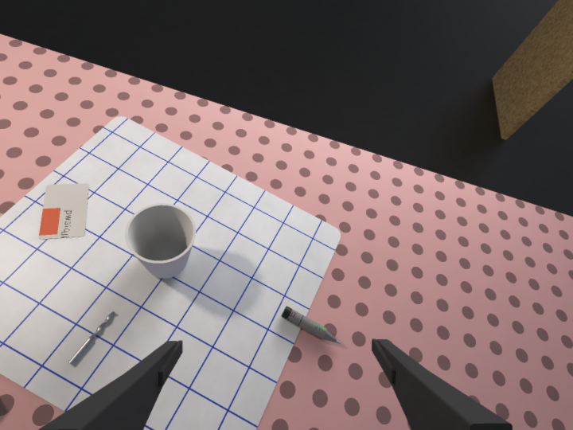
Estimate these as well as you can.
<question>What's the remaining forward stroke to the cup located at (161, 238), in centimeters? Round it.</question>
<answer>32 centimeters</answer>
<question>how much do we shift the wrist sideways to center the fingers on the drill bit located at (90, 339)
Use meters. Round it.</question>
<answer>left by 0.22 meters</answer>
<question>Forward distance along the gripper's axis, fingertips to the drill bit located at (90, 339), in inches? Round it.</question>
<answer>9 inches</answer>
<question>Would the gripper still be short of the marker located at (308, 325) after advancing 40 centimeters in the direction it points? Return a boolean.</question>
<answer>false</answer>
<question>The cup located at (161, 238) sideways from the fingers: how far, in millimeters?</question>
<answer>left by 158 millimeters</answer>
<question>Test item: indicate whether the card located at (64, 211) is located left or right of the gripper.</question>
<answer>left</answer>
